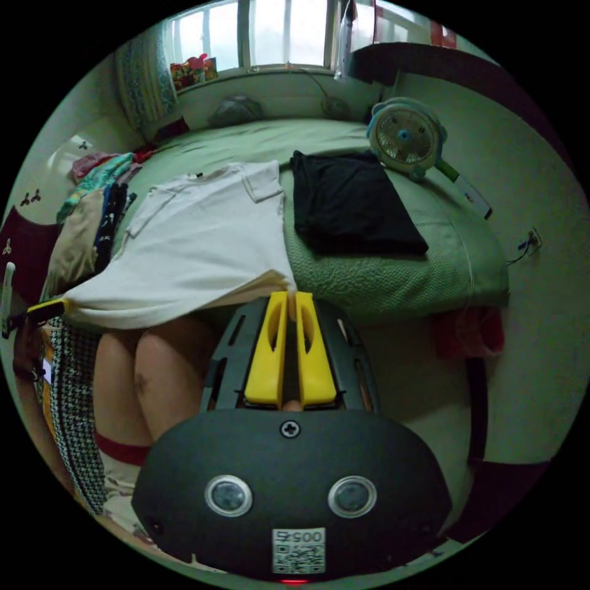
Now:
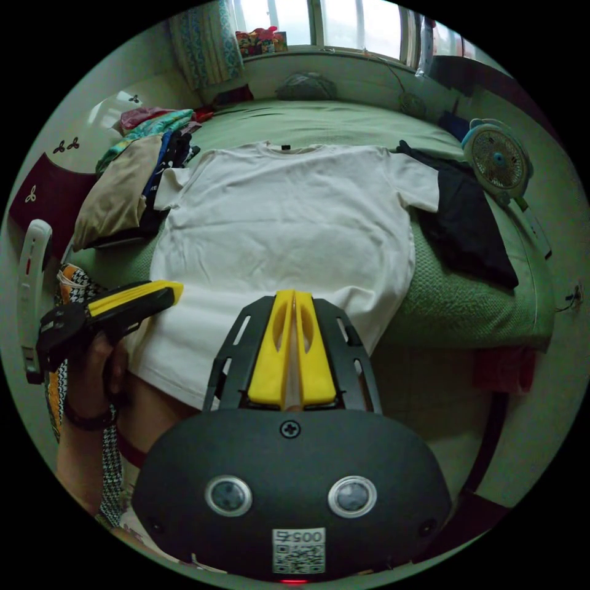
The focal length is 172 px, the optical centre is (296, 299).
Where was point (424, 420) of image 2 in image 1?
[392, 403]
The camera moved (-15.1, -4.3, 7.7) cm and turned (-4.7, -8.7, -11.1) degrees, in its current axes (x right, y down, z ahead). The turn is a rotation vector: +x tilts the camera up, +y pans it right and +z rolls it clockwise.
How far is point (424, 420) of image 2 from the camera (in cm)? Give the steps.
Same point in image 1: (392, 403)
Lens distortion: too large to triangulate
Depth by eye ~ 57.5 cm
